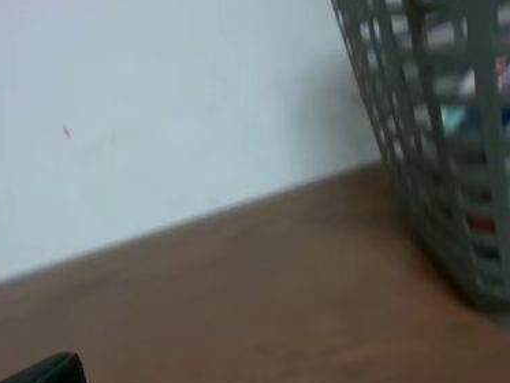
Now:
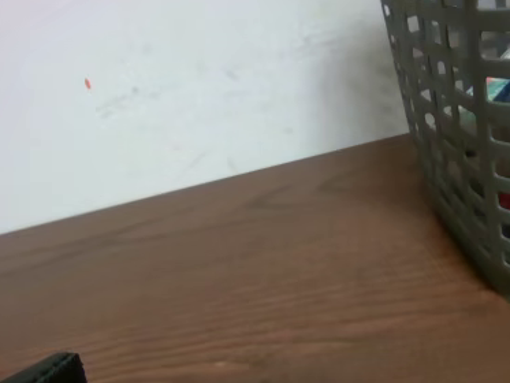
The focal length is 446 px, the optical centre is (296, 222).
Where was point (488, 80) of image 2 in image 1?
[443, 109]
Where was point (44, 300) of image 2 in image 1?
[30, 349]
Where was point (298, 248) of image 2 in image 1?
[282, 279]
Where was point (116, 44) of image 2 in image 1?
[94, 91]
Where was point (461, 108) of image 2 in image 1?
[422, 137]
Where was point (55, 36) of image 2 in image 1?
[33, 87]
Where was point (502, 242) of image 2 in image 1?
[475, 262]
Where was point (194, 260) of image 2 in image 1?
[180, 299]
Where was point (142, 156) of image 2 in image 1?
[125, 198]
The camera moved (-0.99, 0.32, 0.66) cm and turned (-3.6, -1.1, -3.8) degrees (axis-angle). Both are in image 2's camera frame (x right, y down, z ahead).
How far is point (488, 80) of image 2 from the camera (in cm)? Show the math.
In image 1: (443, 109)
Lens distortion: small
Corrected for the turn = (443, 109) rotated by (3.6, 1.1, 3.8) degrees = (464, 88)
Shift in x = 464 - 488 = -24 px
Pixels from centre = 464 - 296 = 168 px
Depth = (focal length * move right - pixels from centre * move ahead) / shift = (446 * (-0.99) - 168 * 0.66) / (-24) = (-441.54 - 110.88) / (-24) = -552.42 / (-24) = 23.0 cm
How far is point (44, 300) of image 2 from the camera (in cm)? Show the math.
In image 1: (30, 349)
Lens distortion: small
Corrected for the turn = (30, 349) rotated by (3.6, 1.1, 3.8) degrees = (38, 301)
Shift in x = 38 - 44 = -6 px, too small to triangulate
Depth: about 46.0 cm
